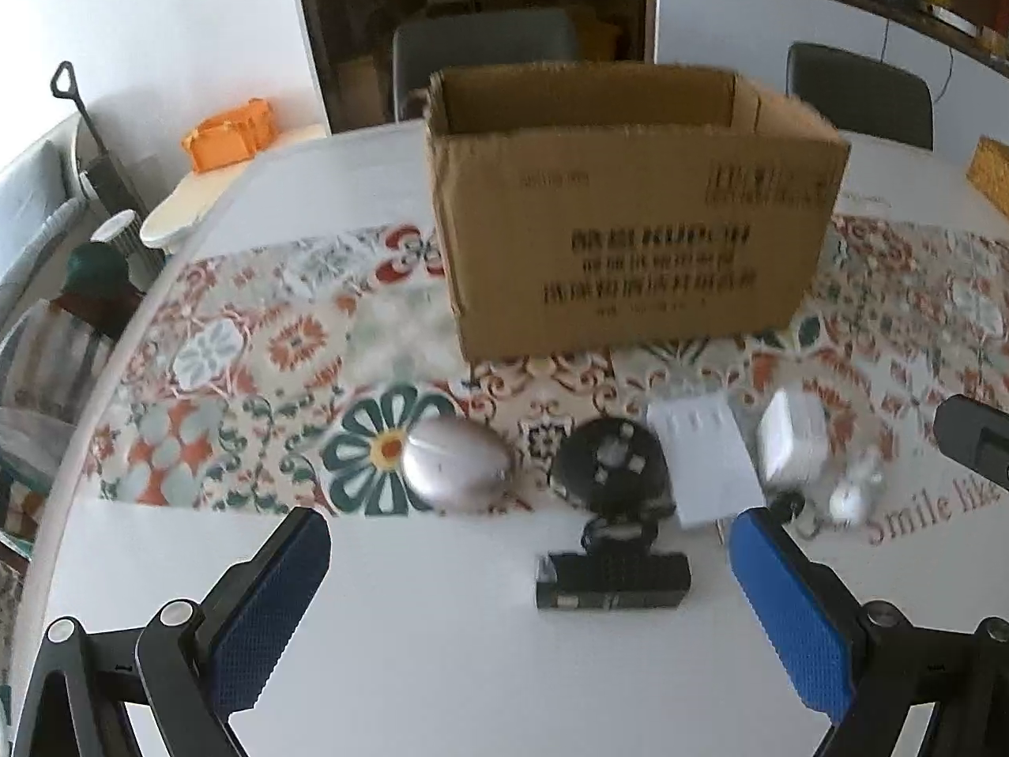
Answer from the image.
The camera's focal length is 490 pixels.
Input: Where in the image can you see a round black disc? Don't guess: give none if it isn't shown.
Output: (611,465)
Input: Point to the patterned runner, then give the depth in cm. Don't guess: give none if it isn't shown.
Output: (259,343), 34.1 cm
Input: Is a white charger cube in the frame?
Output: yes
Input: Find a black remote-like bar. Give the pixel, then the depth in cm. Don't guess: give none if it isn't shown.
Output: (612,580), 19.7 cm
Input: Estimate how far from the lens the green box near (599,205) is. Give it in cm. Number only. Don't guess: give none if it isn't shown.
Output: none
